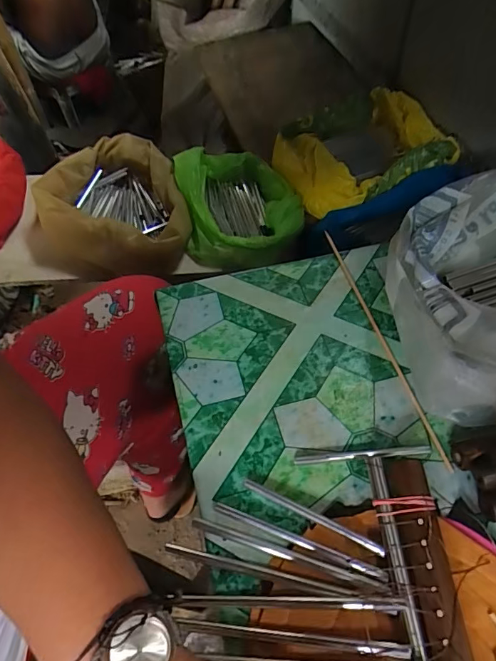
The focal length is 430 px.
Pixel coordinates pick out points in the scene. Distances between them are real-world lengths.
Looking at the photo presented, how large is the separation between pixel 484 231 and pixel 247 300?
211 millimetres

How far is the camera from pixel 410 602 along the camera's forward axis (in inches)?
9.33

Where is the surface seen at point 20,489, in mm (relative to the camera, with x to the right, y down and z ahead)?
(-124, 87, 236)

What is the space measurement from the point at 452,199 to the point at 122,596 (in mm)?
387

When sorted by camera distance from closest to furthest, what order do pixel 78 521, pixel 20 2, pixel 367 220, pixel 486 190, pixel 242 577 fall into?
1. pixel 78 521
2. pixel 242 577
3. pixel 486 190
4. pixel 367 220
5. pixel 20 2

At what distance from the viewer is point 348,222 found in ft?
2.04

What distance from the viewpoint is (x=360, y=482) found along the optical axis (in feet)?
0.98

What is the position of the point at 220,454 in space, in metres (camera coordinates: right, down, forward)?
(-0.020, 0.090, 0.312)

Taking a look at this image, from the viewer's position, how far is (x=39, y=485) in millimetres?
240

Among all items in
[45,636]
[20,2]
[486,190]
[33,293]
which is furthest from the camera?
[20,2]

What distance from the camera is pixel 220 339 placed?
14.49 inches

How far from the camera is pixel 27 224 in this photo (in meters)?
0.63

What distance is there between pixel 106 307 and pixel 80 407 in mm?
106

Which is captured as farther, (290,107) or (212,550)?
(290,107)

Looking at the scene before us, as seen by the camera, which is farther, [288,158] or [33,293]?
[33,293]

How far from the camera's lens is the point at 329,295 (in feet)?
1.29

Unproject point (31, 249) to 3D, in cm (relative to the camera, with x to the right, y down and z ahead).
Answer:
(-31.4, -11.7, 62.4)

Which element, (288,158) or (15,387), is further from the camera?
(288,158)

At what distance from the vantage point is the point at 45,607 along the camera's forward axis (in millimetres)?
211

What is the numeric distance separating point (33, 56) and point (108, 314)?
178.8 cm

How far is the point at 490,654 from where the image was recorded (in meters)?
0.24

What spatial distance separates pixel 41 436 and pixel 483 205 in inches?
15.25

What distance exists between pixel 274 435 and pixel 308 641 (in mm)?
125
